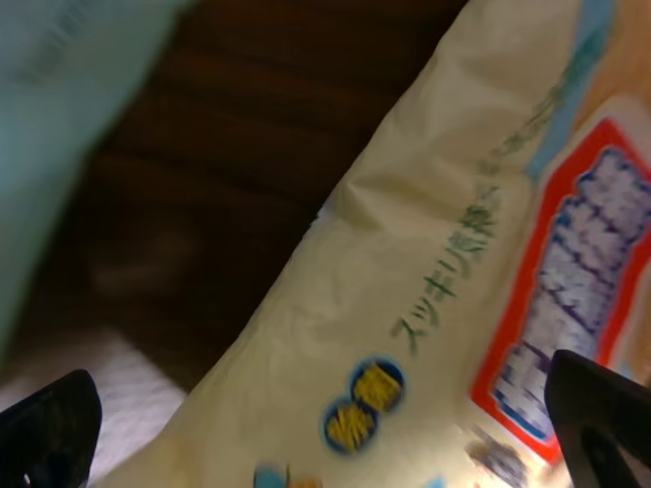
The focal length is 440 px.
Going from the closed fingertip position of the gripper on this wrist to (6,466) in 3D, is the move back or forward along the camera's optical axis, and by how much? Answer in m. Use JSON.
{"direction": "back", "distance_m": 0.032}

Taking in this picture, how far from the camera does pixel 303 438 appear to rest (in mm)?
91

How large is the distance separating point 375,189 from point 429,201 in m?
0.012

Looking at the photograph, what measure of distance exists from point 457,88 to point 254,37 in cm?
5.5

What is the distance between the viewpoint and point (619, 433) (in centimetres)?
7.1

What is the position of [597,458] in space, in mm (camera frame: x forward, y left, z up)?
(79, -48, -38)

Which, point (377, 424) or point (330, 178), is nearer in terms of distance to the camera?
point (377, 424)

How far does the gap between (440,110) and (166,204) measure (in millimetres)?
72

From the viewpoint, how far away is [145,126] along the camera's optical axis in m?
0.111

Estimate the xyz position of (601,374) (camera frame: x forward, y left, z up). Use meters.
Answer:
(0.079, -0.048, -0.023)

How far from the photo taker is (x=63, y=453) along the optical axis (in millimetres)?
77

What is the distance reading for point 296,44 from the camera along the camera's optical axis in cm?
12.1

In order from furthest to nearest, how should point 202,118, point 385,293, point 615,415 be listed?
point 202,118
point 385,293
point 615,415

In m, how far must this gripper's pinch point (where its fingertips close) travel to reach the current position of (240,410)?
0.015

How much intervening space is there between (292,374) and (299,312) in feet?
0.044

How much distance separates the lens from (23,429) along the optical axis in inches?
2.71

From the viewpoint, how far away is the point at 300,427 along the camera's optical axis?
0.299 feet

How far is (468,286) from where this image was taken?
0.311 ft

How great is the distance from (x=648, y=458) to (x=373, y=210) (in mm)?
63

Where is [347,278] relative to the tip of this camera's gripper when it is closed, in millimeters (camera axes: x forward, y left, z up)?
(2, -8, 27)

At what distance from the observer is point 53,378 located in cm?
11.1

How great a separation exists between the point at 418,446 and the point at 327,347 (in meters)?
0.027

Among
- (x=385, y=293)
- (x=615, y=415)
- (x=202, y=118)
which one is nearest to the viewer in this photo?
(x=615, y=415)

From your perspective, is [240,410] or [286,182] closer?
[240,410]

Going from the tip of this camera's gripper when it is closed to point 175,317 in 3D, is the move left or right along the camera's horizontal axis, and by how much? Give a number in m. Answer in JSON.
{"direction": "left", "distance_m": 0.038}

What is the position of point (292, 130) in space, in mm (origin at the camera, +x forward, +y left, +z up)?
(124, 9, 32)

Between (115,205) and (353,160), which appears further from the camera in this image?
(353,160)
